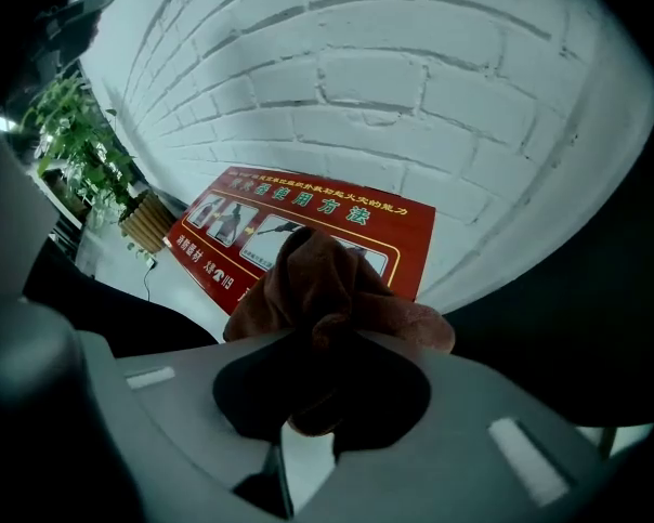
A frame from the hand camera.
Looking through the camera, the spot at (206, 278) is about 155 millimeters away.
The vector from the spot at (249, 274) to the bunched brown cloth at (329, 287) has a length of 88 millimeters.
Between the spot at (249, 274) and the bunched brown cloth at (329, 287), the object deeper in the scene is the spot at (249, 274).
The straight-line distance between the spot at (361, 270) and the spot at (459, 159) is 179 millimeters.
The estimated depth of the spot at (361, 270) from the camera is 114 millimeters.
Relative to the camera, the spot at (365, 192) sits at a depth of 170 millimeters.
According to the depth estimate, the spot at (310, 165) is 253 millimeters from the camera.
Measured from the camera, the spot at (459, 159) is 137 millimeters away.
